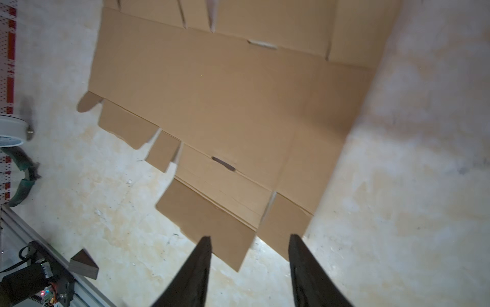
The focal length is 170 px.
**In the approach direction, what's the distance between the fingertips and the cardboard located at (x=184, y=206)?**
13.6 centimetres

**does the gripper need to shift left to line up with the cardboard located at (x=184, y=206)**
yes

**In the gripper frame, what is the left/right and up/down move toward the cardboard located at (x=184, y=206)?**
left: 9.4 centimetres, down: 10.1 centimetres

